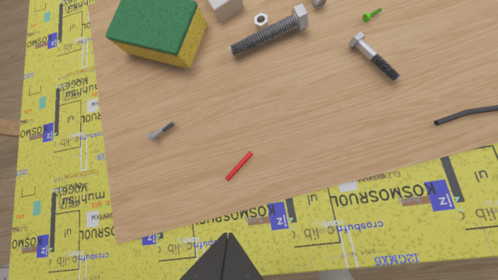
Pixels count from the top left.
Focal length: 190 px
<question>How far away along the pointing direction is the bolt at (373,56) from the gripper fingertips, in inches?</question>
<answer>About 5.0 in</answer>
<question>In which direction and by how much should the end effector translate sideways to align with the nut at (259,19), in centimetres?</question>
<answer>Right by 2.8 cm</answer>
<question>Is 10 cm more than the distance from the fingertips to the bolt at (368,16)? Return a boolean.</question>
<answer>False</answer>
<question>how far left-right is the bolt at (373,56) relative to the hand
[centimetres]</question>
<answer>Right by 14.7 cm</answer>
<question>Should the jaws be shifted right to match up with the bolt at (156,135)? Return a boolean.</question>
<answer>False</answer>
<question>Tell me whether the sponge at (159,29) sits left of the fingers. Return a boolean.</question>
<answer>True</answer>
